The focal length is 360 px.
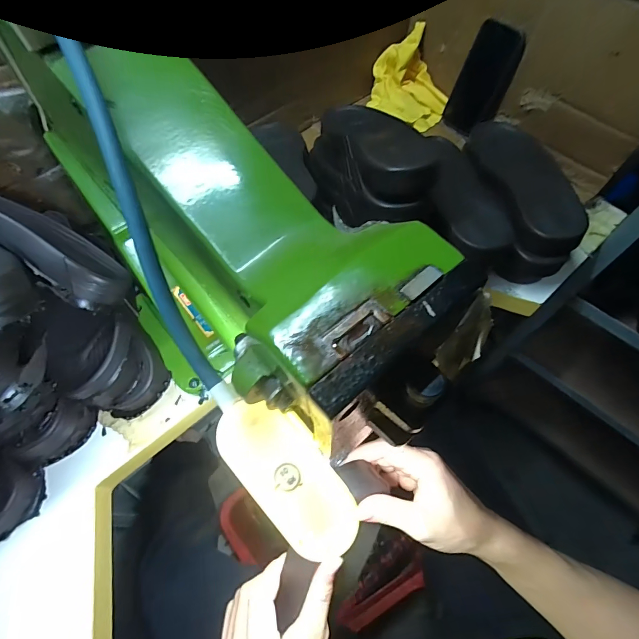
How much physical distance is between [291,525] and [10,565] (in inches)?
16.65

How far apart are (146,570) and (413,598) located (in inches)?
23.00

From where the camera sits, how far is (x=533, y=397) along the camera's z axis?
3.418 feet

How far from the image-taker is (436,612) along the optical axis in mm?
719

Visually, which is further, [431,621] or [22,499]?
[431,621]

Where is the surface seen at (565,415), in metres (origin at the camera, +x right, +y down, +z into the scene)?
(0.664, 0.260, 0.980)

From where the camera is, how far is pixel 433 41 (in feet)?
2.24

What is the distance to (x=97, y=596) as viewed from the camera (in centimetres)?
37.0

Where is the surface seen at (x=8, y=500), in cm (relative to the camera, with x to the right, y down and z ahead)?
(-33.3, 19.3, 38.7)

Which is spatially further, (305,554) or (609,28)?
(609,28)

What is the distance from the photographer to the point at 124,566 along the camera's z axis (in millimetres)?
799

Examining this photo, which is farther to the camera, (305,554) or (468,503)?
(468,503)

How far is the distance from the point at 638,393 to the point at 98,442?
93.4cm

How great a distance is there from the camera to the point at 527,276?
20.39 inches

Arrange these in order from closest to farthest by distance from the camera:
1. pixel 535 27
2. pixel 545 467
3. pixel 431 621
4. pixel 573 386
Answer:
pixel 535 27
pixel 431 621
pixel 573 386
pixel 545 467

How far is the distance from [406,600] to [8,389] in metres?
0.81

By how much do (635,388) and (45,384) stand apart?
0.96 metres

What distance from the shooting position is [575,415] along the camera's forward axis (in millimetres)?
956

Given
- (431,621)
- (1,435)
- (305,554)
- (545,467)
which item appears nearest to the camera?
(305,554)

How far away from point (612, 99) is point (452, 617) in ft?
3.07

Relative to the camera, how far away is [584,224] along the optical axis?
46.3cm

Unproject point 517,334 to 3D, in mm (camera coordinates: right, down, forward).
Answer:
(458, 36, 840)

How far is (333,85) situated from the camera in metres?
0.71
